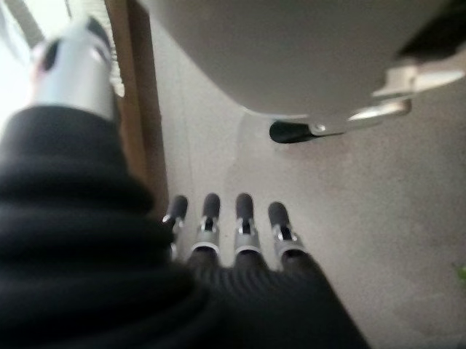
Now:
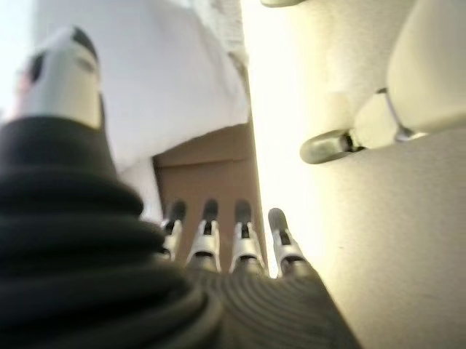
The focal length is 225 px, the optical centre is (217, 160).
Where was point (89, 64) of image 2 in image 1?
on the gripper
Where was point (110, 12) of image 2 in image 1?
out of view
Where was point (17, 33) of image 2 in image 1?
out of view
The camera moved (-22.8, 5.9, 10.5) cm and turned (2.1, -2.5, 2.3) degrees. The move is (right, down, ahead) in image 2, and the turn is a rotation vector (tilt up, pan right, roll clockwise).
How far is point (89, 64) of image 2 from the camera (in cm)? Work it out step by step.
In image 1: it moves with the camera, so can't triangulate
Estimated depth ~ 8.1 cm
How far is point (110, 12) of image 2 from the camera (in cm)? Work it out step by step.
In image 1: out of view, so can't triangulate
Estimated depth ~ 23.3 cm
